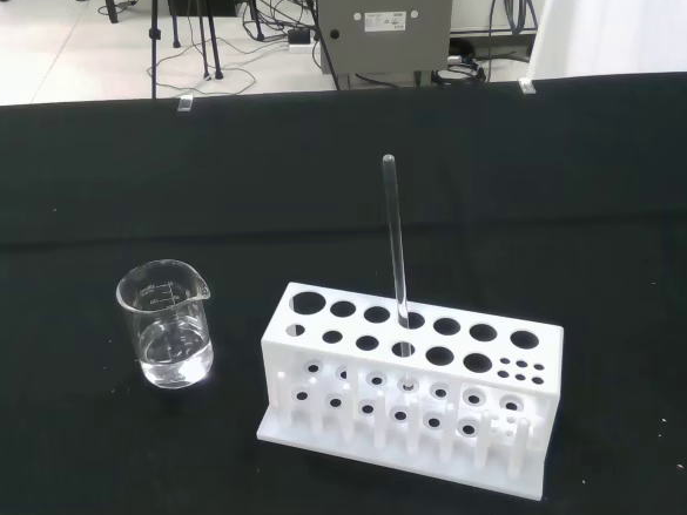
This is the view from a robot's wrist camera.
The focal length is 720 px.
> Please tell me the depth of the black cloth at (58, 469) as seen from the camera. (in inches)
The distance from the camera to the black cloth at (58, 469) is 22.8 inches.
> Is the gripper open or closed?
No gripper is visible
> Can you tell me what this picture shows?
A glass beaker holding some clear liquid and a white test tube rack with a glass rod standing in it sit on a black cloth, with cables and tripod legs on the floor behind.
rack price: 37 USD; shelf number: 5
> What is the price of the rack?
37 USD
